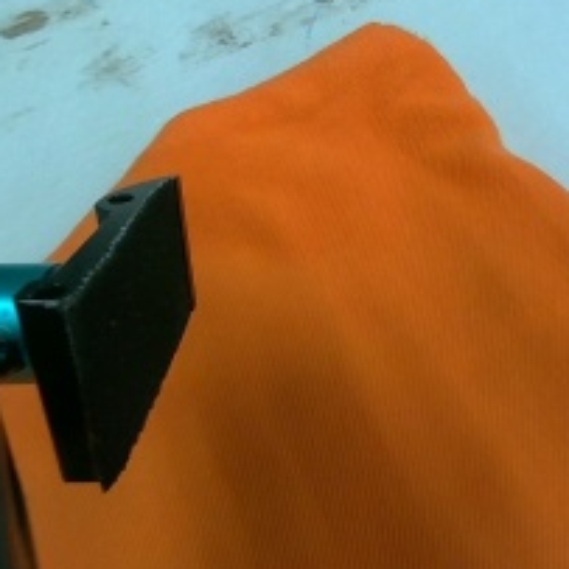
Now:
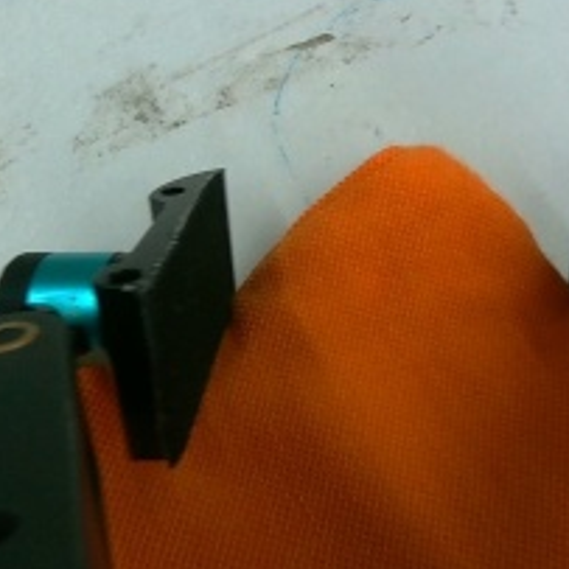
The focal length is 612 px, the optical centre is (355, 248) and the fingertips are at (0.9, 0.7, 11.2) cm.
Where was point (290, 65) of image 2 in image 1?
[316, 11]
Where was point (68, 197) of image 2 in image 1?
[178, 86]
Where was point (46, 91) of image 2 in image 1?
[160, 28]
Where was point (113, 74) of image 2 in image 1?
[203, 18]
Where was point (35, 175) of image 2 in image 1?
[156, 74]
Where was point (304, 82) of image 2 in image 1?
[325, 20]
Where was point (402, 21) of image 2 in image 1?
out of view
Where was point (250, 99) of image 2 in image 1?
[291, 30]
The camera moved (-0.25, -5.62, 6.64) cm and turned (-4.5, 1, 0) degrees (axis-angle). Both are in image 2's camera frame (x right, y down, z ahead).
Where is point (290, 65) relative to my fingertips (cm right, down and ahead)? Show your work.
Same point in image 1: (316, 11)
Lens distortion: small
Corrected for the turn = (316, 11) rotated by (4.5, -1, 0) degrees = (304, -46)
Shift in y = -46 - 65 = -111 px
Pixels from centre = -46 - 248 = -294 px
Depth = (focal length * move down - pixels from centre * move ahead) / shift = (612 * (-5.62) - (-294) * 6.64) / (-111) = (-3439.44 - (-1952.16)) / (-111) = -1487.28 / (-111) = 13.4 cm
Right of the camera = (x - centre x) * depth / focal length = (290 - 355) * 13.4 / 612 = -1.4 cm
Down from the camera = (y - centre y) * depth / focal length = (65 - 248) * 13.4 / 612 = -4.0 cm
From the fingertips = (right, down, depth) - fingertips = (-1.4, -4.0, 13.4) - (0.9, 0.7, 11.2) = (-2.3, -4.7, 2.2) cm
Between the fingers? no
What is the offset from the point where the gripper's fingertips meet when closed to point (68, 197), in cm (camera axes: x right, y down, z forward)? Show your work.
Same point in image 1: (178, 86)
Lens distortion: small
Corrected for the turn = (178, 86) rotated by (4.5, -1, 0) degrees = (162, 32)
Shift in y = 32 - 197 = -165 px
Pixels from centre = 32 - 248 = -216 px
Depth = (focal length * move down - pixels from centre * move ahead) / shift = (612 * (-5.62) - (-216) * 6.64) / (-165) = (-3439.44 - (-1434.24)) / (-165) = -2005.2 / (-165) = 12.2 cm
Right of the camera = (x - centre x) * depth / focal length = (68 - 355) * 12.2 / 612 = -5.7 cm
Down from the camera = (y - centre y) * depth / focal length = (197 - 248) * 12.2 / 612 = -1.0 cm
From the fingertips = (right, down, depth) - fingertips = (-5.7, -1.0, 12.2) - (0.9, 0.7, 11.2) = (-6.6, -1.7, 1.0) cm
Between the fingers? no
